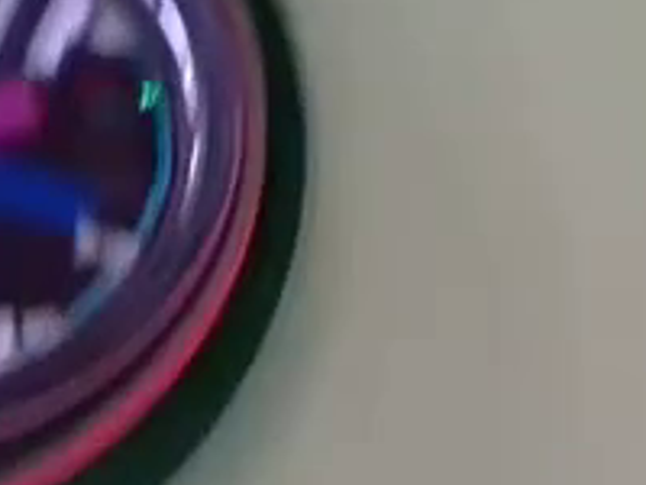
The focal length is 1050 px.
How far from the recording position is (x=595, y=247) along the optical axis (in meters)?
0.285

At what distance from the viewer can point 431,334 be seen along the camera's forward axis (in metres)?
0.273

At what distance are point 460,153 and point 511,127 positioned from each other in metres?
0.018

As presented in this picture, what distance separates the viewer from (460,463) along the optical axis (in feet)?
0.855

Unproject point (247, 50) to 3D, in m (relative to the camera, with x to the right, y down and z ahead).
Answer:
(-0.018, -0.046, 0.267)

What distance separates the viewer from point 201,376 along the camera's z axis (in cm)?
23.1

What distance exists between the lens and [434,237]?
28.3 cm

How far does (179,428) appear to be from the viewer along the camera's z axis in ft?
0.742

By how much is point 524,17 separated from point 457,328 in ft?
0.322

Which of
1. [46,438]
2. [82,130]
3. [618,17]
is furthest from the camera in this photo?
[618,17]

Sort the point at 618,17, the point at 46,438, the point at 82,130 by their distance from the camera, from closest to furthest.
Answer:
the point at 46,438 → the point at 82,130 → the point at 618,17

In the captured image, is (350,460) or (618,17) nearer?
(350,460)

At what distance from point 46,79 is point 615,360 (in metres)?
0.160

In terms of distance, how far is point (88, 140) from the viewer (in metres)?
0.261

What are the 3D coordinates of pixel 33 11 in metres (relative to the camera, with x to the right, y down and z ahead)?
(-0.069, -0.055, 0.273)

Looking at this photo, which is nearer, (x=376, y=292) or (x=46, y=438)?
(x=46, y=438)

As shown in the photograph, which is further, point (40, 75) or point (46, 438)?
point (40, 75)

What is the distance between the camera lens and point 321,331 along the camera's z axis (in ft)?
0.892

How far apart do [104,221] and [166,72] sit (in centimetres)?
4.1

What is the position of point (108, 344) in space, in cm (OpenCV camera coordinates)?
(-4.7, 2.3, 23.6)

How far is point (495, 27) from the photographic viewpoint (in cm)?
30.9
